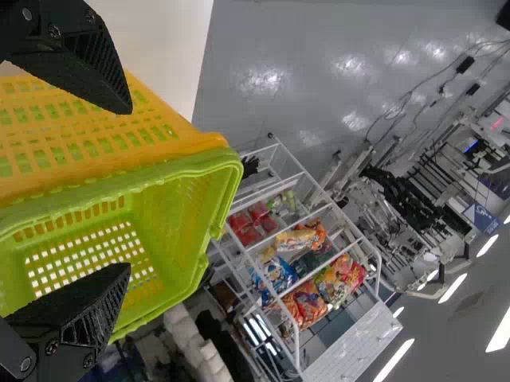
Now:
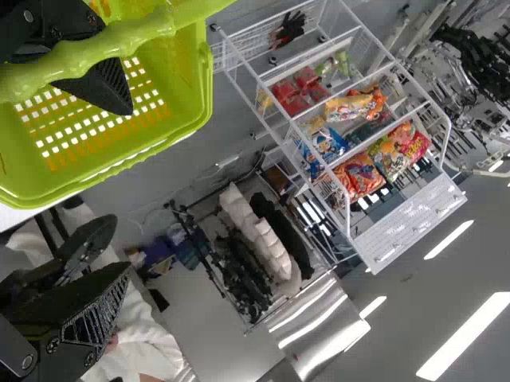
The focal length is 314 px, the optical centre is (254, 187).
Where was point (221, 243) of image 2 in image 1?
[161, 371]
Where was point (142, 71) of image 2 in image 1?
[141, 250]
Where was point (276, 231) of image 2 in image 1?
[223, 356]
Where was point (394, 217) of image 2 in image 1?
[341, 345]
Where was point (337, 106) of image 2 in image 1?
[286, 238]
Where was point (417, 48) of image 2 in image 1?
[349, 182]
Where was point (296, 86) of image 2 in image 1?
[250, 218]
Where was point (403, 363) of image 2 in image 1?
out of view
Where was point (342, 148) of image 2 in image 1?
[290, 276]
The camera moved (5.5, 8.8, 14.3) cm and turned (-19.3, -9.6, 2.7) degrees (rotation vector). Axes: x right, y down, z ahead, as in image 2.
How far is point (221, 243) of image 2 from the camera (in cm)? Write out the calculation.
In image 1: (161, 371)
Lens distortion: small
Without the rotation = (161, 371) rotated by (19.3, 9.6, -2.7) degrees = (229, 247)
Parallax in x = 229 - 221 = 8 px, too small to triangulate
Depth by eye ≈ 307.7 cm
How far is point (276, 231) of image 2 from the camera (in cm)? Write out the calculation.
In image 1: (223, 356)
Lens distortion: small
Without the rotation = (223, 356) rotated by (19.3, 9.6, -2.7) degrees = (281, 236)
Parallax in x = 281 - 276 = 5 px, too small to triangulate
Depth by eye ≈ 340.1 cm
